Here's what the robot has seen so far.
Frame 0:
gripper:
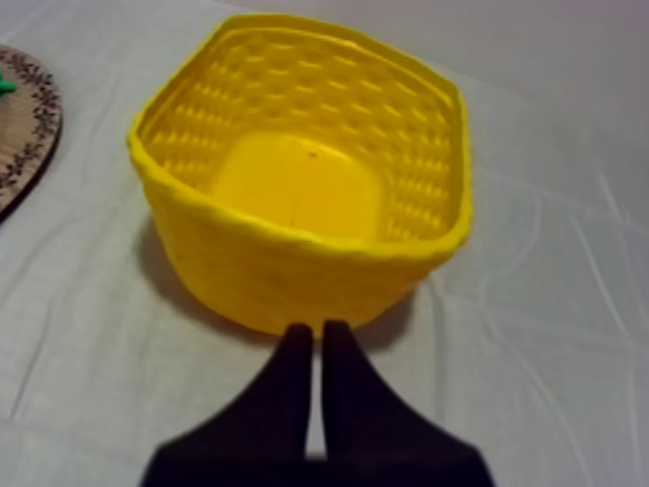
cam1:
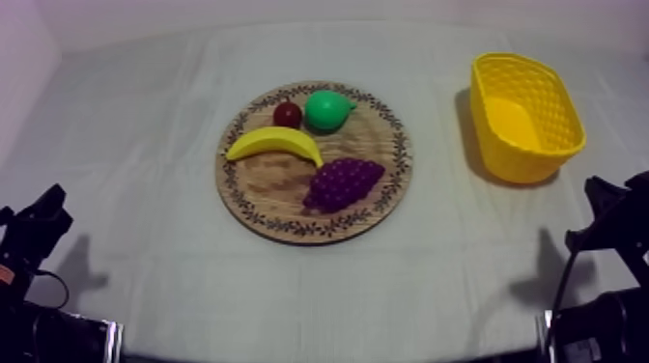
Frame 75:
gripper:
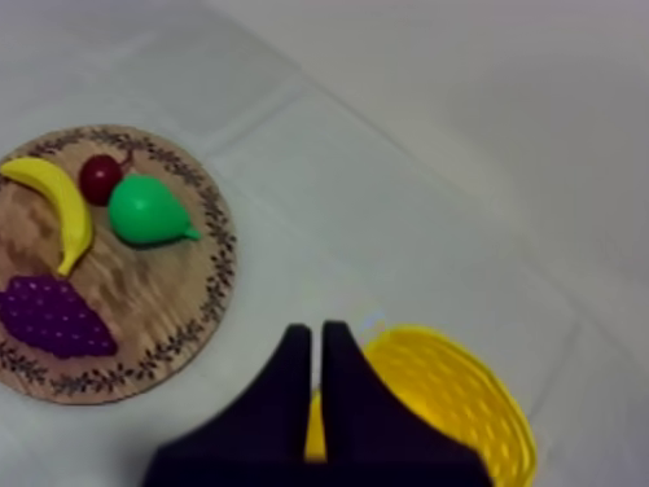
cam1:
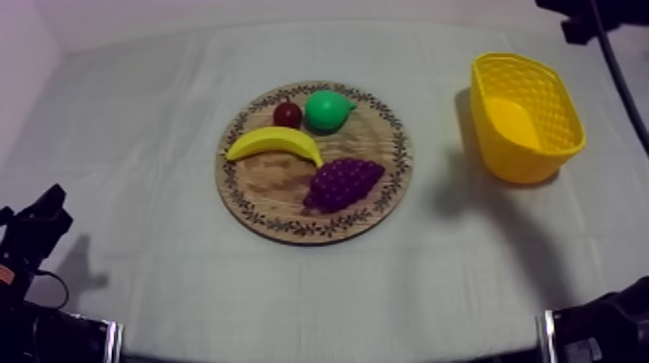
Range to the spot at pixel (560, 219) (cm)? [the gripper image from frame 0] The z-distance from the camera to the spot at pixel (560, 219) is 45.9 centimeters.
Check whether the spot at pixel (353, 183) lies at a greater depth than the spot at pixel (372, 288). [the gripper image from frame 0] yep
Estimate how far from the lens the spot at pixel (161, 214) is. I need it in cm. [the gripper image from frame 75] The camera sees the spot at pixel (161, 214) at a depth of 44.6 centimeters.
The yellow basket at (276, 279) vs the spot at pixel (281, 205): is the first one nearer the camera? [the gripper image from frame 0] yep
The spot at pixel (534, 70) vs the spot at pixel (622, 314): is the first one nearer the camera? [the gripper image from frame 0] nope
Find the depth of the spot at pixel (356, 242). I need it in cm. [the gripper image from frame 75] The estimated depth of the spot at pixel (356, 242) from the camera is 54.1 centimeters.
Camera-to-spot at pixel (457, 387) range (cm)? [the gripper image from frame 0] The spot at pixel (457, 387) is at a depth of 30.6 centimeters.
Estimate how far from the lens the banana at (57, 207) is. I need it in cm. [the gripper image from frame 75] As far as I can tell, the banana at (57, 207) is 44.7 centimeters from the camera.
